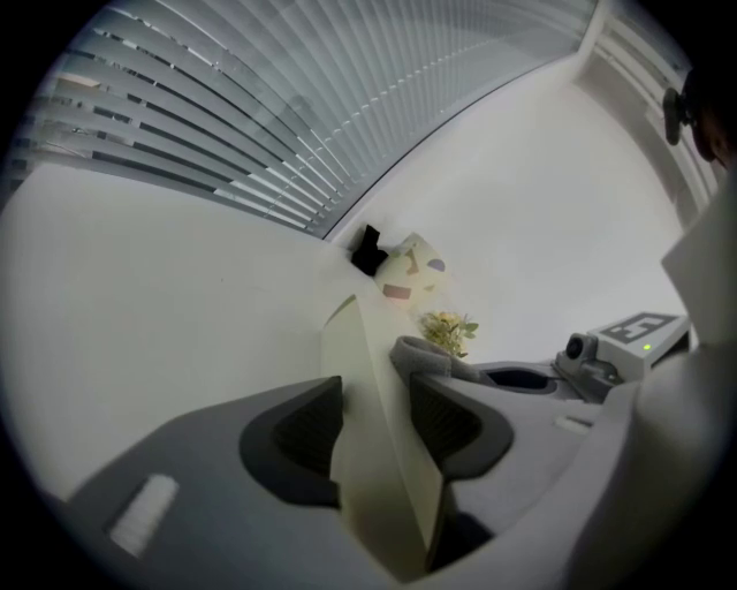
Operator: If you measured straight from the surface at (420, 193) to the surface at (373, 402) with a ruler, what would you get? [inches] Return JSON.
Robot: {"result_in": 25.0}
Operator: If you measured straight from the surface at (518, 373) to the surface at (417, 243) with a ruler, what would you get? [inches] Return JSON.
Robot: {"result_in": 15.6}
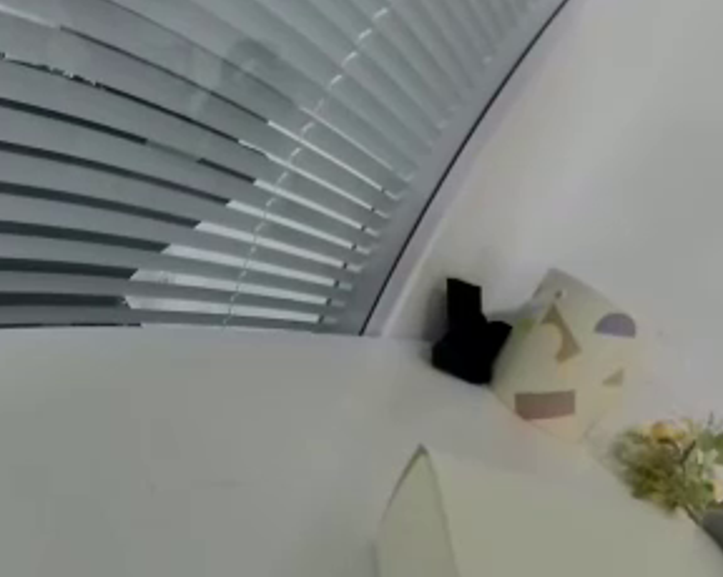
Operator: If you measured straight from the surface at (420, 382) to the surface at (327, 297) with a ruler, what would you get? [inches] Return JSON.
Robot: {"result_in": 5.6}
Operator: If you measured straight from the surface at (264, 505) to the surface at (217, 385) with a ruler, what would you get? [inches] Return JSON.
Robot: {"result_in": 4.0}
